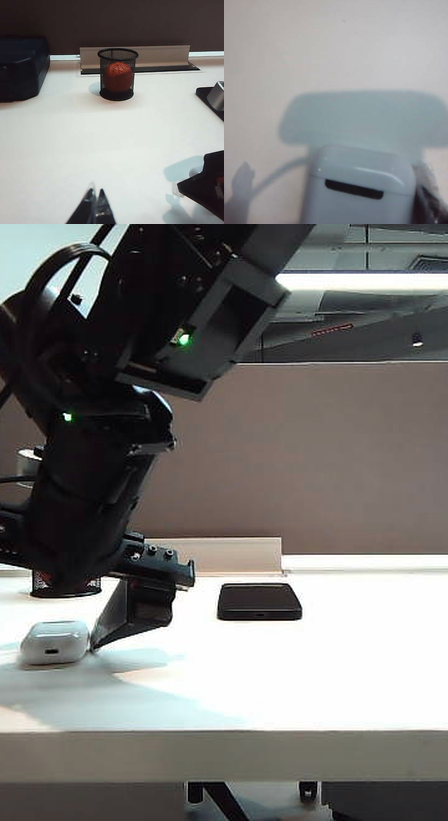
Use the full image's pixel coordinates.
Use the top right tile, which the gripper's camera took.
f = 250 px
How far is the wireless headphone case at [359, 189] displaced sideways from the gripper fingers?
Right 16mm.
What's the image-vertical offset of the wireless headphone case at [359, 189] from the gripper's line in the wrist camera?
Up 4mm.
